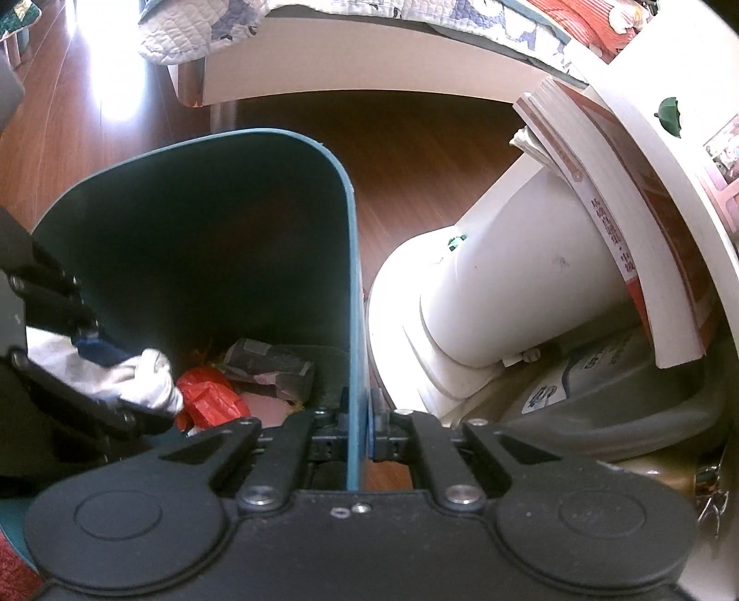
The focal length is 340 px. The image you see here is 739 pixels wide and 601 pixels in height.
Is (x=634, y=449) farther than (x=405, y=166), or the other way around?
(x=405, y=166)

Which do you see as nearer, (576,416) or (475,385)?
(576,416)

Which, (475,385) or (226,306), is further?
(475,385)

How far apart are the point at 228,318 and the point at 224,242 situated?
98mm

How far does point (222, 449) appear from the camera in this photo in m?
0.074

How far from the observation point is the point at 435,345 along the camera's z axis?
0.474 meters

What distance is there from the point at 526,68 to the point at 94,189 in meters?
0.757

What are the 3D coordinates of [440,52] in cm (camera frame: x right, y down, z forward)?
(12.1, -43.8, 43.1)

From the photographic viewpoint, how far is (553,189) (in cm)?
25.5

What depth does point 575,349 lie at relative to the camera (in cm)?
42.7

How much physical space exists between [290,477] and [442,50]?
610mm

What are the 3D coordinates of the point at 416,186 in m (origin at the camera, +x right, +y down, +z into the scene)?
(0.096, -0.254, 0.627)

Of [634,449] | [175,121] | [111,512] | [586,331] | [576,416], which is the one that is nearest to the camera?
[111,512]

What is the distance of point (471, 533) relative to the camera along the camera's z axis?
4.6 cm

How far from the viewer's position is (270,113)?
570 millimetres

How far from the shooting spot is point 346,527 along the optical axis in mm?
49

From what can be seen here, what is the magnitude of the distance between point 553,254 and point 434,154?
52.0 cm

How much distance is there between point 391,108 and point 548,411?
739 mm

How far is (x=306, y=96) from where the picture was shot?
627 mm

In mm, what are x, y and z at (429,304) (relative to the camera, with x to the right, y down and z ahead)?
(85, -17, 461)

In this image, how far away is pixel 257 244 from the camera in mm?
219

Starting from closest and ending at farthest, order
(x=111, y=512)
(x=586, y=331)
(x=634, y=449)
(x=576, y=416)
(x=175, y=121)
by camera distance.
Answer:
(x=111, y=512), (x=634, y=449), (x=576, y=416), (x=586, y=331), (x=175, y=121)

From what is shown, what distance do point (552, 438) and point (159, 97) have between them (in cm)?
88.1
